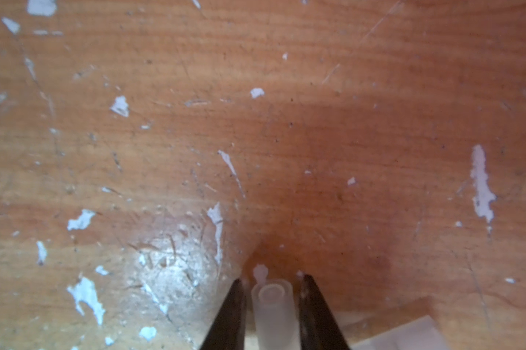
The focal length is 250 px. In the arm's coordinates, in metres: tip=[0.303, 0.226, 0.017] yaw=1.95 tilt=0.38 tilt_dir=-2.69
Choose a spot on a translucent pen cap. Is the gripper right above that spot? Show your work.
Translucent pen cap: pixel (275, 315)
Spot straight below the gripper: (270, 288)
Offset right in the picture ≈ 0.002 m
Offset up in the picture ≈ -0.009 m
Picture right, in the arm's axes = (cos(yaw), sin(yaw)) = (cos(1.95), sin(1.95)) = (-0.370, 0.929)
Picture up, in the arm's axes = (-sin(yaw), cos(yaw)) = (-0.929, -0.370)
Move = offset right × picture right + offset up × picture up = 0.002 × (-0.370, 0.929) + (-0.009) × (-0.929, -0.370) = (0.008, 0.005) m
Target = tip + move = (0.303, 0.226) + (0.008, 0.005) = (0.311, 0.231) m
Distance to move = √(0.008² + 0.005²) = 0.009 m
Lined up (within 0.02 m)? 0.009 < 0.02, so yes
